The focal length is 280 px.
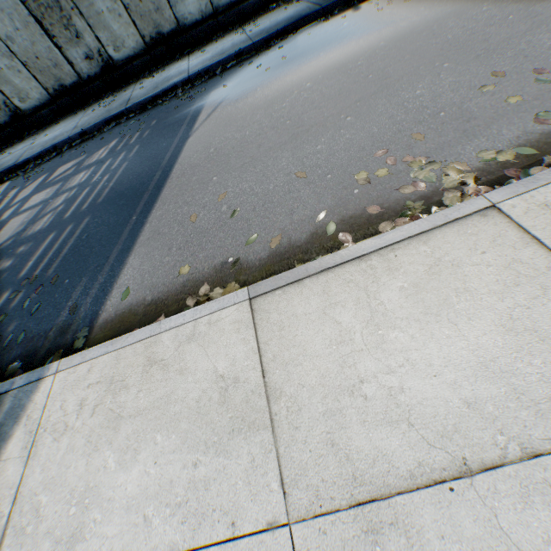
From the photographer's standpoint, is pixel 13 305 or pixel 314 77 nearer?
pixel 13 305

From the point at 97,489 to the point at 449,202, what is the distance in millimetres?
3259

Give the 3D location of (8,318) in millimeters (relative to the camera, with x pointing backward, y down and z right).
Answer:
(-3559, 550, -3453)

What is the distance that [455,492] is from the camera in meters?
1.18

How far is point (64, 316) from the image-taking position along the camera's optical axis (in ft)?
10.4

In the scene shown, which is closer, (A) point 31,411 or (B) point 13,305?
(A) point 31,411

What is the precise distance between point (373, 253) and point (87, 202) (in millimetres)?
5170

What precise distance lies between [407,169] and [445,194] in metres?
0.51

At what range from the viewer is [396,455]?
4.31 feet

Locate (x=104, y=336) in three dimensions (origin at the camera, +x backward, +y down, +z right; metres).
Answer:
(-2.76, 0.61, -1.71)

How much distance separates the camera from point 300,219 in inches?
111

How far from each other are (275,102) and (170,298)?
396 centimetres

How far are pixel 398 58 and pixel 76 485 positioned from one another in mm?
6165

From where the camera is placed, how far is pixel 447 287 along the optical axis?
1704mm

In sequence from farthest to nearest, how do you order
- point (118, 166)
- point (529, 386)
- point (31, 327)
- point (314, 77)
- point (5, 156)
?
1. point (5, 156)
2. point (118, 166)
3. point (314, 77)
4. point (31, 327)
5. point (529, 386)

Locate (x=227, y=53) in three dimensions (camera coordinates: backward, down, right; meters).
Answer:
(-7.24, -5.82, -1.26)

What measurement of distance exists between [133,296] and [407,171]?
310cm

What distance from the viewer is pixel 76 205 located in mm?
5062

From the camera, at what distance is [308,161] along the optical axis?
3387 millimetres

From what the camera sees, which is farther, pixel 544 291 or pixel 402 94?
pixel 402 94

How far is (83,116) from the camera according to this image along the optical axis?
343 inches

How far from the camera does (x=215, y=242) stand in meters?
3.06

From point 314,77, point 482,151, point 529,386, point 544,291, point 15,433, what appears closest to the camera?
point 529,386
